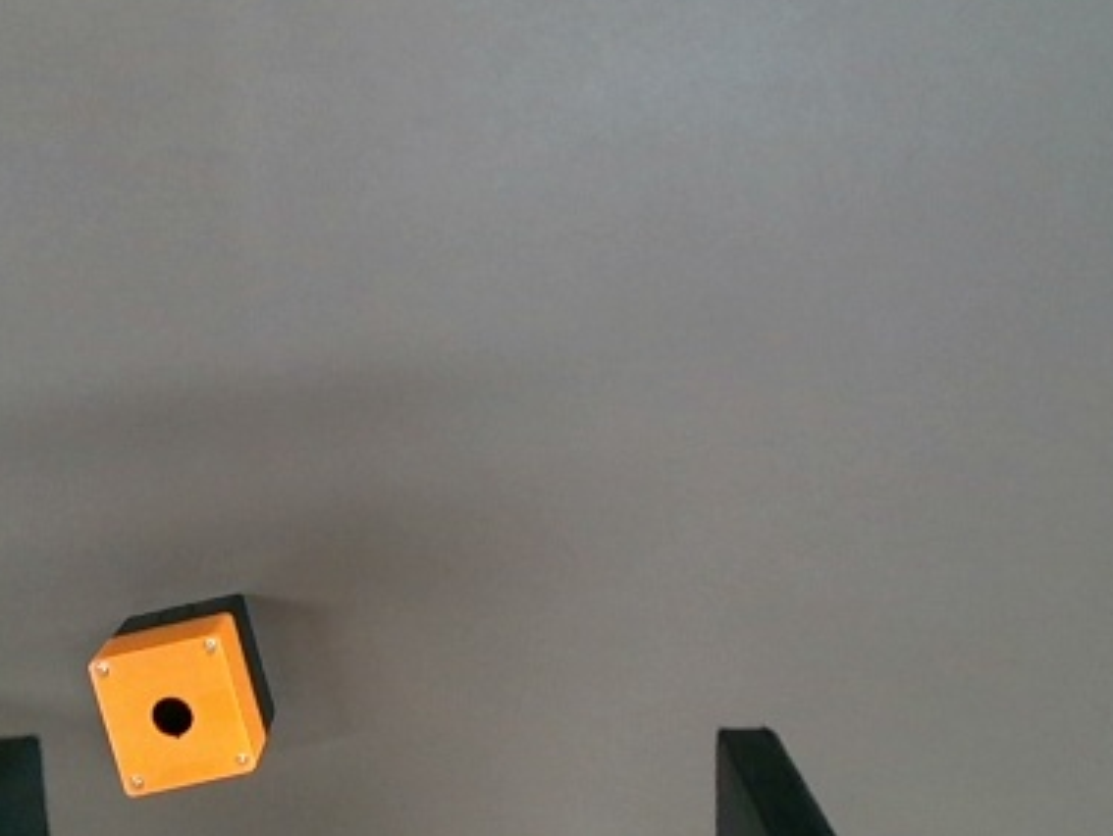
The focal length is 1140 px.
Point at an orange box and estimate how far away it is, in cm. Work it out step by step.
Pixel: (178, 678)
Edge pixels: (162, 613), (204, 781)
Span in the image = √((204 − 162)² + (781 − 613)²) = 173 px
Physical span ≈ 9.2 cm
Depth = focal length × physical span ÷ span in the image = 1140 × 9.2 ÷ 173 = 60.6 cm
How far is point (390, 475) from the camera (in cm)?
63.7
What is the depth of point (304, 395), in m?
0.63
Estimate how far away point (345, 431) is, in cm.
63.4
